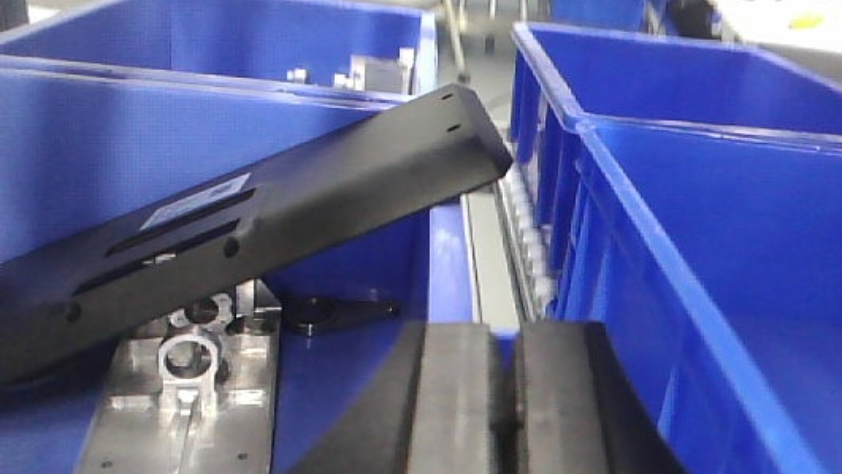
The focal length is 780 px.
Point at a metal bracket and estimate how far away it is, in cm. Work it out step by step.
Pixel: (175, 420)
Edges: (104, 397), (275, 404)
Apparent span = √((275 − 104)² + (404 − 397)²) = 171 px
True span ≈ 9.8 cm
Depth = focal length × true span / apparent span = 780 × 9.8 / 171 = 44.7 cm
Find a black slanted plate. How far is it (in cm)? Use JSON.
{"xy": [268, 208], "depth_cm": 42.5}
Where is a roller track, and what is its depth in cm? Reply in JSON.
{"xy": [533, 240], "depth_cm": 78.9}
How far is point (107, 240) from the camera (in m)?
0.52
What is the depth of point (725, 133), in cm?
63.6
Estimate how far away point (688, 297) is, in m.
0.37
